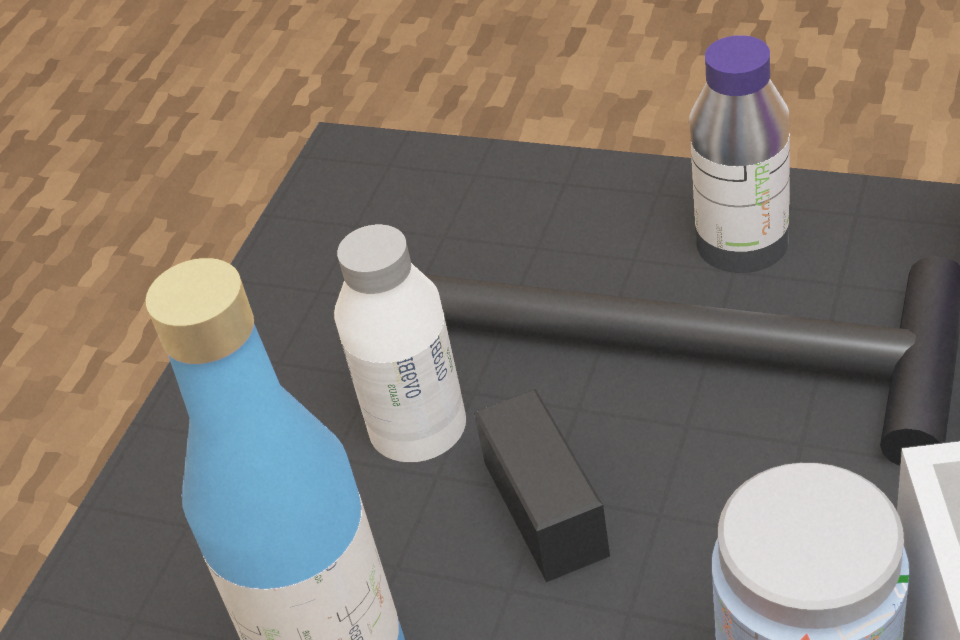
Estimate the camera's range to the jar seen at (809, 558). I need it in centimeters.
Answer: Roughly 49.8 cm.
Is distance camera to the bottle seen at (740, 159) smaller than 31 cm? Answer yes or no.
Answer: No.
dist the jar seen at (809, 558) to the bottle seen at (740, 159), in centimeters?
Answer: Roughly 27.0 cm.
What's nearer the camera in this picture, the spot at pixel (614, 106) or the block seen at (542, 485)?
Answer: The block seen at (542, 485).
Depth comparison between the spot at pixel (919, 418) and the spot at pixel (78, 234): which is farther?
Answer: The spot at pixel (78, 234).
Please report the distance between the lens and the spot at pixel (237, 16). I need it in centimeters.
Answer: Roughly 255.1 cm.
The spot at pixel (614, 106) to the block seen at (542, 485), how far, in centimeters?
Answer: Roughly 164.3 cm.
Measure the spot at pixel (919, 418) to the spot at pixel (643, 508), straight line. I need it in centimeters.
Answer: Roughly 12.6 cm.
